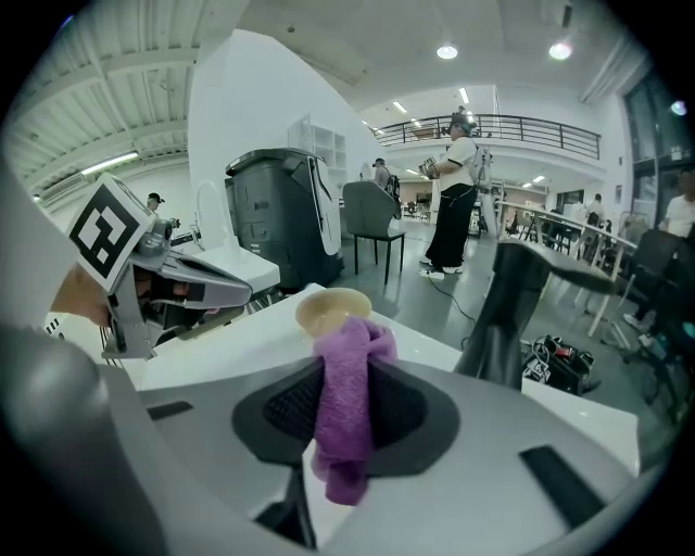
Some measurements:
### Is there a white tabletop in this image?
yes

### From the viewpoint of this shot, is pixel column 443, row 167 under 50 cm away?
no

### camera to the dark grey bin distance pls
89.6 cm

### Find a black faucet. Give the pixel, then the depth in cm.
not in the image

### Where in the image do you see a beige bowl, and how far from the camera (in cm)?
column 332, row 313, 28.3 cm

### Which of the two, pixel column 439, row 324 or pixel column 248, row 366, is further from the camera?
pixel column 439, row 324

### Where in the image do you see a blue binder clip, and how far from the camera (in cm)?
no blue binder clip in view

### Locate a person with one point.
column 452, row 196

